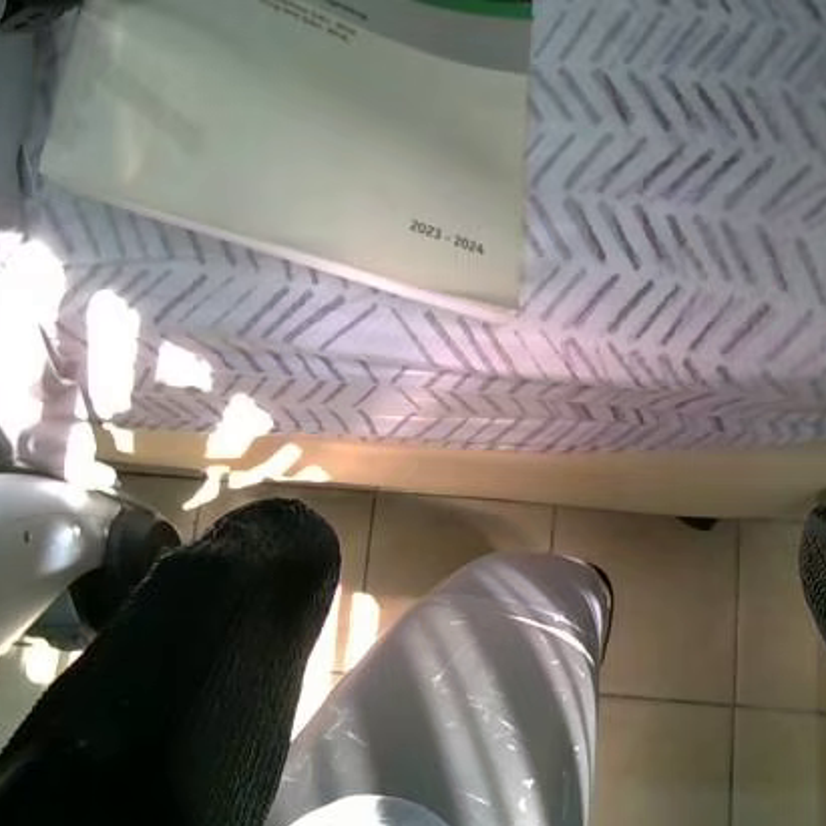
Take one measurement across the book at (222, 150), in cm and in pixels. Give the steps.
Physical size ~ 25.6 cm
Endpoints: (47, 144), (523, 161)
Apparent size = sqrt((523 - 47)**2 + (161 - 144)**2) = 476 px
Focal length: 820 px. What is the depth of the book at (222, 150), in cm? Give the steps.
Depth = focal length * physical size / apparent size = 820 * 25.6 / 476 = 44.1 cm
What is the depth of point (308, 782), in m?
0.223
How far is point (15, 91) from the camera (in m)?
0.427
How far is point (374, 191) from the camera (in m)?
0.419
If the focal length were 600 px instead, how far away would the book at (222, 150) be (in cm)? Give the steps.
Depth = focal length * physical size / apparent size = 600 * 25.6 / 476 = 32.3 cm
